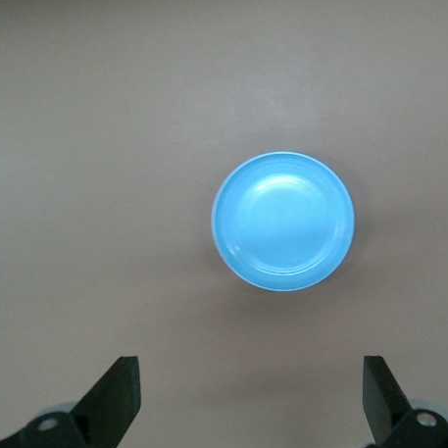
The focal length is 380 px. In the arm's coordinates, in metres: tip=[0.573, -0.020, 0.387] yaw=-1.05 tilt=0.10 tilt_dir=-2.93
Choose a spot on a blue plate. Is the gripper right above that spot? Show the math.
Blue plate: pixel (283, 222)
Where the gripper would land: (277, 214)
Error right in the picture ≈ 0.009 m
Error up in the picture ≈ -0.011 m
Picture right, in the arm's axes = (cos(yaw), sin(yaw)) = (cos(-1.05), sin(-1.05)) = (0.498, -0.867)
Picture up, in the arm's axes = (-sin(yaw), cos(yaw)) = (0.867, 0.498)
Move = error right × picture right + error up × picture up = 0.009 × (0.498, -0.867) + (-0.011) × (0.867, 0.498) = (-0.005, -0.013) m
Target = tip + move = (0.573, -0.020) + (-0.005, -0.013) = (0.568, -0.033) m
Length of the move = √((-0.005)² + (-0.013)²) = 0.014 m
Lined up (within 0.02 m)? 0.014 < 0.02, so yes
